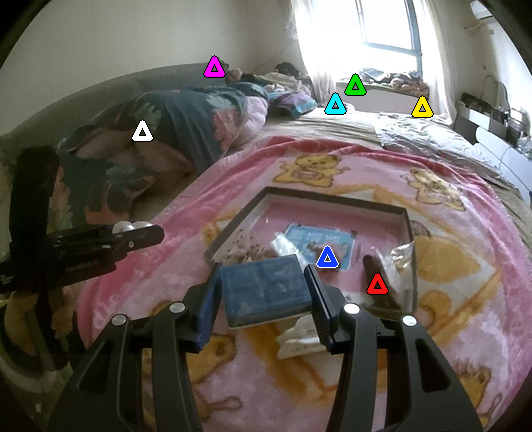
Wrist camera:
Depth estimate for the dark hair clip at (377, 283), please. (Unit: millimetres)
about 228mm

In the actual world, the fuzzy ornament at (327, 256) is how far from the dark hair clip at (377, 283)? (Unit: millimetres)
about 81mm

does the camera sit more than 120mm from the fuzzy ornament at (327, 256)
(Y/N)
Y

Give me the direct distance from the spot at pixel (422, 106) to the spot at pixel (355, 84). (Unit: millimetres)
about 973mm

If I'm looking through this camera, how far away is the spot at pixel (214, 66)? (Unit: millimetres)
about 1631mm

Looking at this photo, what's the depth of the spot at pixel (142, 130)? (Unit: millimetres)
about 475mm

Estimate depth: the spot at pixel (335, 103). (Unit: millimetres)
about 2090mm

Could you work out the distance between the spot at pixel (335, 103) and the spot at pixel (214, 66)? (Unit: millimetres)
about 1460mm

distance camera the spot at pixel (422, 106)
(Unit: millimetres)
about 1749mm

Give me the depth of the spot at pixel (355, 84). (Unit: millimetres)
about 2049mm

